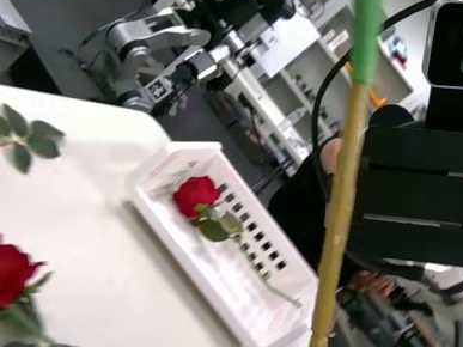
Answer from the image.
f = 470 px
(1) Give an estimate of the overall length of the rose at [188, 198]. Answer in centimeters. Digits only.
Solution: 8.1
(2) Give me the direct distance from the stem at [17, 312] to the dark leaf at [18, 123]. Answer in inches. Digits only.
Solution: 12.9
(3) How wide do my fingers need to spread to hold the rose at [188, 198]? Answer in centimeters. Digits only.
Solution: 5.2
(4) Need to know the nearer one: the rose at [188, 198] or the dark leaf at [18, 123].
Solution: dark leaf
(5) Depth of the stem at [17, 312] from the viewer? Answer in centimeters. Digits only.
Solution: 40.4
